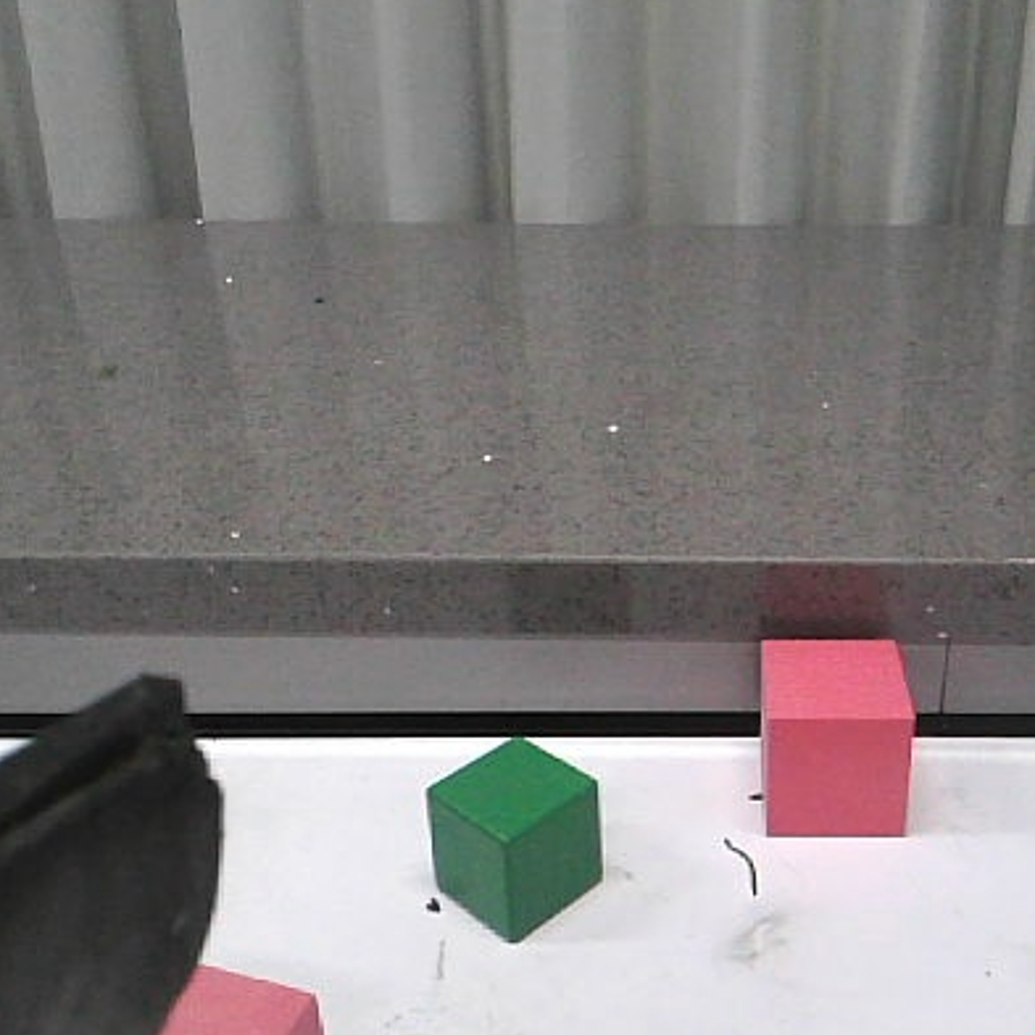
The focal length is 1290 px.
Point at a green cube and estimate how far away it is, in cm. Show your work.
Location: (517, 833)
Endpoints: (440, 889), (591, 778)
Size in the image = sqrt((591 - 440)^2 + (889 - 778)^2) = 187 px
True size: about 7.4 cm
Distance from the camera = focal length * true size / size in the image = 1290 * 7.4 / 187 = 51.0 cm
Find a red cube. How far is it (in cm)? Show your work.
Location: (833, 693)
Endpoints: (837, 641), (837, 833)
Size in the image = 833 - 641 = 192 px
True size: about 8.0 cm
Distance from the camera = focal length * true size / size in the image = 1290 * 8.0 / 192 = 53.8 cm
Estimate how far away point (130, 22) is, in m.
1.102
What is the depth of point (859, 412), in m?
0.720
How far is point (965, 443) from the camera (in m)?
0.678
